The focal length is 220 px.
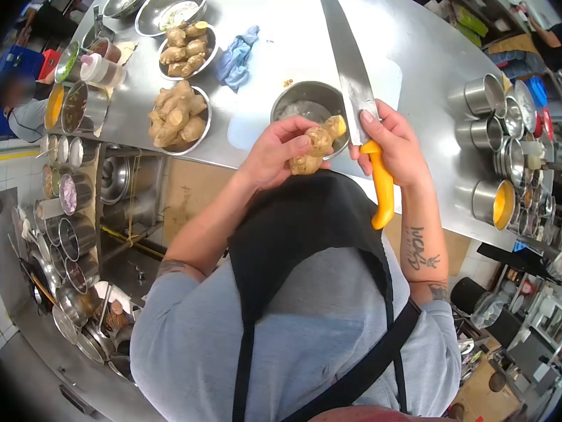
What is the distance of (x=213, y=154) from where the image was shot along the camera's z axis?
1.668ft

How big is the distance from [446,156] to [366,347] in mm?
604

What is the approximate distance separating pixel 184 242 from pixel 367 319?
0.298 metres

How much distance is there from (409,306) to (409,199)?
15.7cm

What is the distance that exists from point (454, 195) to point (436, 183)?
0.323ft

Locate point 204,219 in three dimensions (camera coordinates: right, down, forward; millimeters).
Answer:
(-123, 14, 333)

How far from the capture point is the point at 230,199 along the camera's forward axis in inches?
12.81

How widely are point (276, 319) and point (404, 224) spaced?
0.266 metres

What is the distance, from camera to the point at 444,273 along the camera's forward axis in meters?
0.295

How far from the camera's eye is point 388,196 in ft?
0.966

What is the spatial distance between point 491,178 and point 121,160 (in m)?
1.631

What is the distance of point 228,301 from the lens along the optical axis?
189 millimetres

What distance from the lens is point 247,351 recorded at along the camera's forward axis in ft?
0.507

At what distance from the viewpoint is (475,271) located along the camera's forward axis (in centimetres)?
146.7

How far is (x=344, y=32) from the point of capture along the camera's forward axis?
19.2 centimetres

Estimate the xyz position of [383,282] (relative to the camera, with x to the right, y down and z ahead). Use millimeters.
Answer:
(120, 85, 225)

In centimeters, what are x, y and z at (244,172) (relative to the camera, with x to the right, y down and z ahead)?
(-5.2, -5.5, 30.4)

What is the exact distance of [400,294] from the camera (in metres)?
0.219
